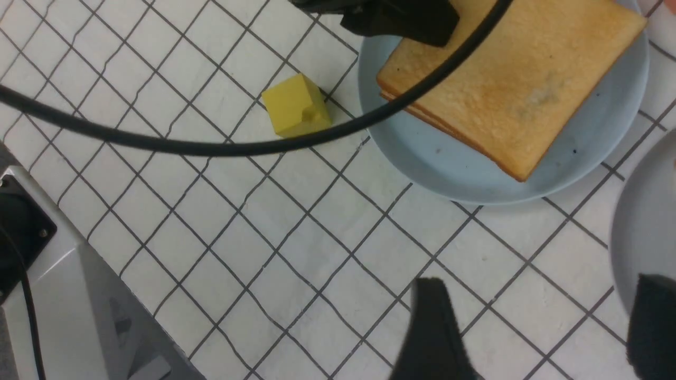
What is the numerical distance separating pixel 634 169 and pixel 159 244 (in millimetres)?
362

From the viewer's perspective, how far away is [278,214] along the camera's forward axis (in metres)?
0.384

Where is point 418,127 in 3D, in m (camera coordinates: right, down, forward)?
(0.051, -0.052, 0.354)

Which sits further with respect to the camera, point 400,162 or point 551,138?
point 400,162

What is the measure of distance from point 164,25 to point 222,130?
0.386ft

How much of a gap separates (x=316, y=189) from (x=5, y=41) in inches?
14.96

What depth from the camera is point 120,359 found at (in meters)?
0.432

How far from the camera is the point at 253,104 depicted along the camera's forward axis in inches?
15.77

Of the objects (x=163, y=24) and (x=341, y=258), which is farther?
(x=163, y=24)

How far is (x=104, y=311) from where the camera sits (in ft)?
1.436

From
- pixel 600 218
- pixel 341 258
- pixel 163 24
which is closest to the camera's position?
pixel 600 218

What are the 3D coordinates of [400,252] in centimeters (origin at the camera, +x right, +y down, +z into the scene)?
(3.8, 4.0, 35.2)

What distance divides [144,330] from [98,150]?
0.170 metres

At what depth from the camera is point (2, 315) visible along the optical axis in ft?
1.509

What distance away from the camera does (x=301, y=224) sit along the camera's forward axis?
14.83 inches

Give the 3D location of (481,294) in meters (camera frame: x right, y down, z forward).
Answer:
(0.092, 0.067, 0.333)

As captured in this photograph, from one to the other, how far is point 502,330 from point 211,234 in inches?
9.39

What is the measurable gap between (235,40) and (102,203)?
0.190m

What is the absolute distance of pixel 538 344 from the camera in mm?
319

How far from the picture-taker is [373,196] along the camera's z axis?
36.1 centimetres

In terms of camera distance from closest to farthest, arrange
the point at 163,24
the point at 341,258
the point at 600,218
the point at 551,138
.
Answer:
the point at 551,138 → the point at 600,218 → the point at 341,258 → the point at 163,24

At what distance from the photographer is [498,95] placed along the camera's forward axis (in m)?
0.296

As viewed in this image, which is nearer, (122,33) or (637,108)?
(637,108)
